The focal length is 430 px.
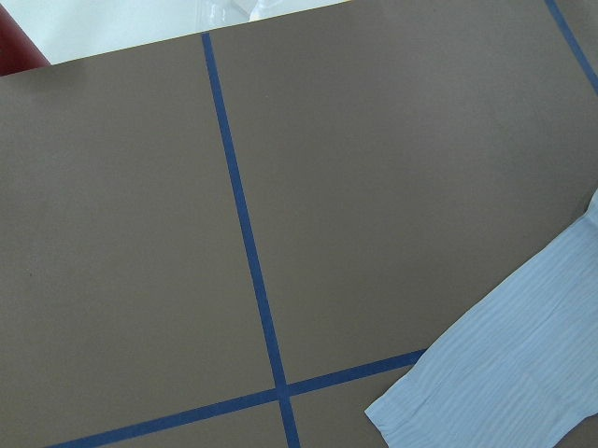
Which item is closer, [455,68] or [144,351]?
[144,351]

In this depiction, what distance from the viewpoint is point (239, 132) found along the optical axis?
457mm

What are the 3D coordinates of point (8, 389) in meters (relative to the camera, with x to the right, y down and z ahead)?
(-0.256, 0.144, 0.381)

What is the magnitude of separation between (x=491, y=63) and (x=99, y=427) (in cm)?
53.0

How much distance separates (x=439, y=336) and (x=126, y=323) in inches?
11.14

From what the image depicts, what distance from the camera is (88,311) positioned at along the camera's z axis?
401 mm

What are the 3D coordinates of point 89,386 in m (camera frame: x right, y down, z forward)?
(-0.184, 0.141, 0.380)

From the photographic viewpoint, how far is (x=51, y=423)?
0.372 meters

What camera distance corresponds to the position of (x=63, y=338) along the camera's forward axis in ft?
1.293

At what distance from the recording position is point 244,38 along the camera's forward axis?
0.495 metres

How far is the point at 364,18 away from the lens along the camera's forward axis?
1.642 ft

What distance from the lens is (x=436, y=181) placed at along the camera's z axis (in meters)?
0.434

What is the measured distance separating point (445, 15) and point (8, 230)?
0.522 meters

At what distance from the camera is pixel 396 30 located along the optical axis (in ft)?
1.621

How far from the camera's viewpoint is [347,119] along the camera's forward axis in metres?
0.459

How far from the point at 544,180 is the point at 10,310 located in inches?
20.79

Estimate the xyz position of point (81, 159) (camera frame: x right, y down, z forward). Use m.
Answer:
(-0.226, -0.070, 0.452)

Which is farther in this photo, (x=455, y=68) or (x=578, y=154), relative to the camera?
(x=455, y=68)

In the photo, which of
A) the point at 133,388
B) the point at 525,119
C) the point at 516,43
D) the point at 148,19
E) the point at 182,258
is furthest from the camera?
the point at 148,19

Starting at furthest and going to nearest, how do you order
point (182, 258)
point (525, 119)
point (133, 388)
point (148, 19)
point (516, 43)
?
point (148, 19), point (516, 43), point (525, 119), point (182, 258), point (133, 388)

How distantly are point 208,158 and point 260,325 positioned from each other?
0.587ft

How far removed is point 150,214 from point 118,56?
200mm
